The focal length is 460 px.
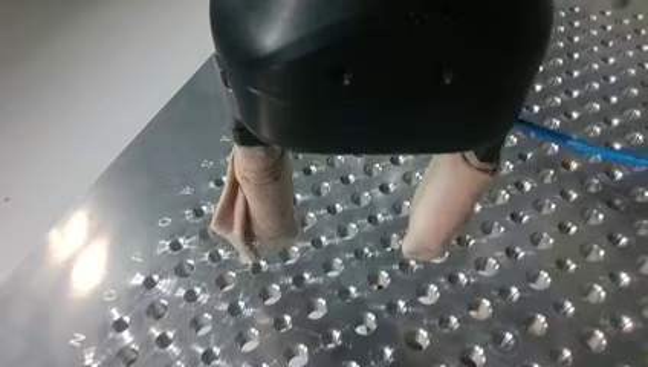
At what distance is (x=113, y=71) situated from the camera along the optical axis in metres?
0.30

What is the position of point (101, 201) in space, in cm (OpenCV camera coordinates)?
(-11.1, 0.2, 22.8)

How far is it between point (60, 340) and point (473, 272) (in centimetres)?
16.5

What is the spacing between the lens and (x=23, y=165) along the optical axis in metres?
0.25

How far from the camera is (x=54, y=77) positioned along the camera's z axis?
304 mm

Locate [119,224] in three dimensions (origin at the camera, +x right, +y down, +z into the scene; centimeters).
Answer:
(-9.8, 1.2, 21.8)

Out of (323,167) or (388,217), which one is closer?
(388,217)

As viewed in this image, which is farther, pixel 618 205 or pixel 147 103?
pixel 147 103

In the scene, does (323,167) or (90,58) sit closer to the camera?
(323,167)

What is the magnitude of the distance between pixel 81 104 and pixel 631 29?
353 millimetres

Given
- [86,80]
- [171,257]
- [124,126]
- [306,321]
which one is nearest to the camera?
[306,321]

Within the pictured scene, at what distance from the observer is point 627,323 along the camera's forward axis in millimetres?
173

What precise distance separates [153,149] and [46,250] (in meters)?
0.07

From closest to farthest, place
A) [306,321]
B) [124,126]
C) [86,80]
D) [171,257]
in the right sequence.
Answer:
[306,321] → [171,257] → [124,126] → [86,80]

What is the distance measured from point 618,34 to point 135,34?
328 mm

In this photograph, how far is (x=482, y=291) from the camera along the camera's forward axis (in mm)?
185

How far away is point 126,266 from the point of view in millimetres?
202

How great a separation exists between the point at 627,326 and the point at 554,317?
0.085 ft

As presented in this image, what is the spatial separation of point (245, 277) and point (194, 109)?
12.3 centimetres

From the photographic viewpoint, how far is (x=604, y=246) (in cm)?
19.6

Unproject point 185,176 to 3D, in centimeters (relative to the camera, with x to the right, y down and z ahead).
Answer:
(-7.3, -1.1, 23.6)

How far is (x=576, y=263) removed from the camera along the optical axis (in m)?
0.19

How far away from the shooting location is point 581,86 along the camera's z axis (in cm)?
26.7
